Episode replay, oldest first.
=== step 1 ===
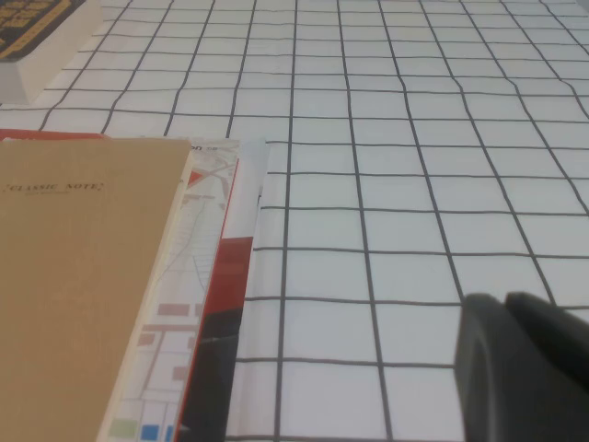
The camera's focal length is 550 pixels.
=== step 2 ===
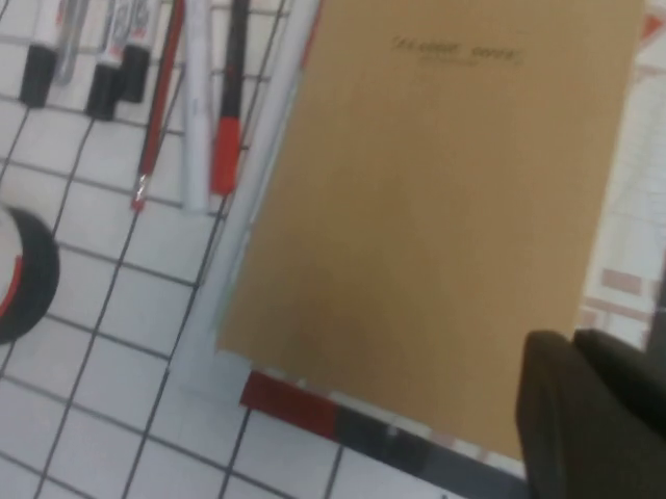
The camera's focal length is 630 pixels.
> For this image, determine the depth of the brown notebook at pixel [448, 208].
~269 mm
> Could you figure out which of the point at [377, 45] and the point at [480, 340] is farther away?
the point at [377, 45]
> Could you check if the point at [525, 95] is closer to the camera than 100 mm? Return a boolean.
false
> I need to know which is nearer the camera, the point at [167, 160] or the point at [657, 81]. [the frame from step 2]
the point at [657, 81]
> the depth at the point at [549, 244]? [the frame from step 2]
~252 mm
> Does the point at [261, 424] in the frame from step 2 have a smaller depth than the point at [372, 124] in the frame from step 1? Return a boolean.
true
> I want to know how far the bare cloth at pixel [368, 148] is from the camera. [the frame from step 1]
~397 mm
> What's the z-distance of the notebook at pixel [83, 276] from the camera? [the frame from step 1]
~265 mm
